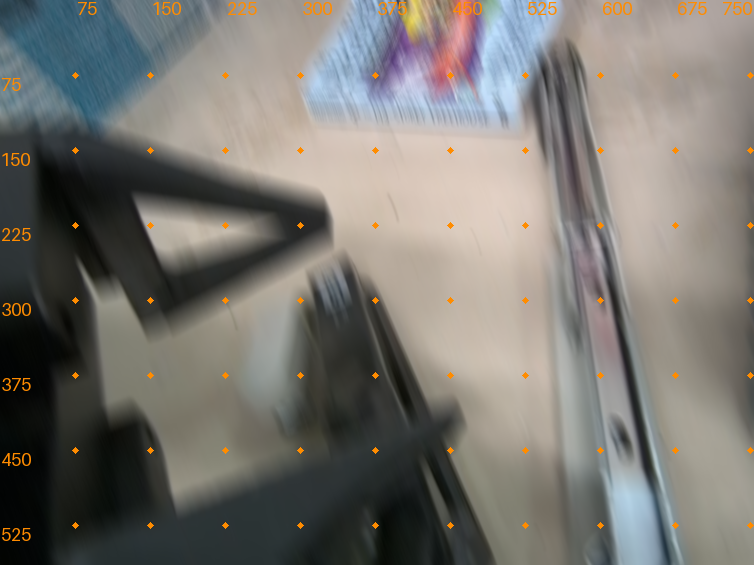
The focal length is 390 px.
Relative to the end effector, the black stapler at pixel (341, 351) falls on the left.
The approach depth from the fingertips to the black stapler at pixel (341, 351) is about 67 millimeters.
